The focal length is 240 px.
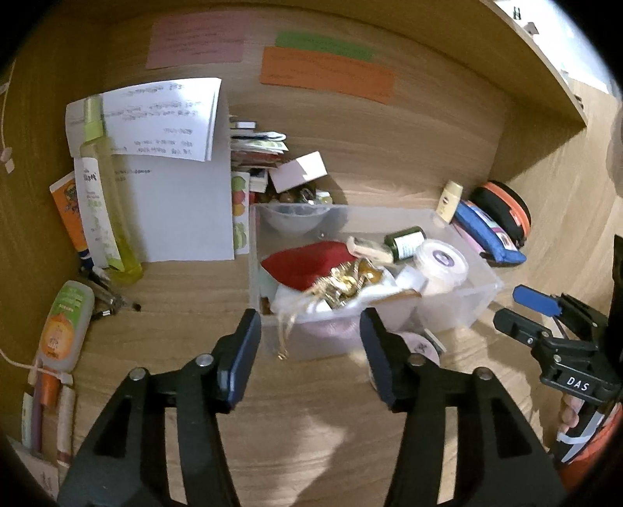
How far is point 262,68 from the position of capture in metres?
0.26

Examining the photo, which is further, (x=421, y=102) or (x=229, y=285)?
(x=421, y=102)

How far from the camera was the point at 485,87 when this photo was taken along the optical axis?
0.31 m

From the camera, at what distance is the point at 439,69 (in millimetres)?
288

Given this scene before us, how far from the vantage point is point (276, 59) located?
0.844 ft

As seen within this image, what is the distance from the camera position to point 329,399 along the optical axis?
173mm

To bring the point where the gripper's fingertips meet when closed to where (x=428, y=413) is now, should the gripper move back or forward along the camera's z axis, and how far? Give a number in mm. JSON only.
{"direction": "back", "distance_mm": 82}

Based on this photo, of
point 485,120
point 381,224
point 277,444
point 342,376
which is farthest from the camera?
point 485,120

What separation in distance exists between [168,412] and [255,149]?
268mm

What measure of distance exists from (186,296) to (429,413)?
0.25 metres

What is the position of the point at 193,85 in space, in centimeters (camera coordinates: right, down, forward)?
(-9.1, -12.9, 13.5)

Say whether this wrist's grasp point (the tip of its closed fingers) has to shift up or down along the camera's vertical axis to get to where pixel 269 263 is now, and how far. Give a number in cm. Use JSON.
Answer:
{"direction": "up", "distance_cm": 2.5}

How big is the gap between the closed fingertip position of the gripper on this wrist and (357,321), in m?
0.06

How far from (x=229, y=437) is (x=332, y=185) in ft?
1.25

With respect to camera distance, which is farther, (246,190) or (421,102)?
(421,102)

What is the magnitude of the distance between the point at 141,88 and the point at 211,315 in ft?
0.75

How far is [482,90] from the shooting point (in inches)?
12.31

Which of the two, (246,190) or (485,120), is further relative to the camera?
(485,120)

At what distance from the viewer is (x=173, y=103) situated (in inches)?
5.57

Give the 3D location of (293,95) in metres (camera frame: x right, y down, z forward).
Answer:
(-0.028, -0.230, 0.297)

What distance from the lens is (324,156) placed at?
1.205 feet

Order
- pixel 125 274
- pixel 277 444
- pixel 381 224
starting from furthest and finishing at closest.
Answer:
pixel 381 224 → pixel 125 274 → pixel 277 444

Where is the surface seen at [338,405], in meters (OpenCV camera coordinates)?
(0.022, 0.127, 0.169)

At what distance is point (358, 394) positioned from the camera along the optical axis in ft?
0.59

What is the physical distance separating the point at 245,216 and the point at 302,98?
7.76 inches

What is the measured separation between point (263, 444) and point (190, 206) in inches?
9.62

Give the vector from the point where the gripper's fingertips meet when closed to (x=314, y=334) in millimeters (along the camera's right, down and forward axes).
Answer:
(2, 26, 41)
